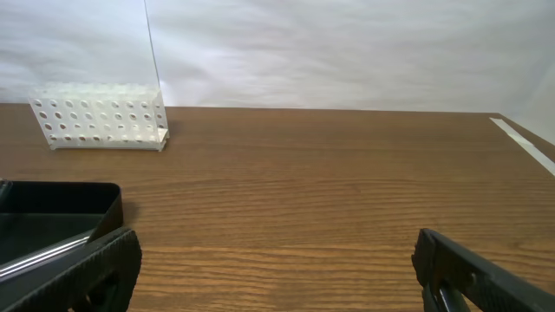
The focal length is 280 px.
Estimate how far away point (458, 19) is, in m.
0.555
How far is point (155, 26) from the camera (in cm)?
53.7
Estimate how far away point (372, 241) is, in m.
0.323
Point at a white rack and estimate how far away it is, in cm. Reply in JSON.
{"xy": [93, 115], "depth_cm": 43.3}
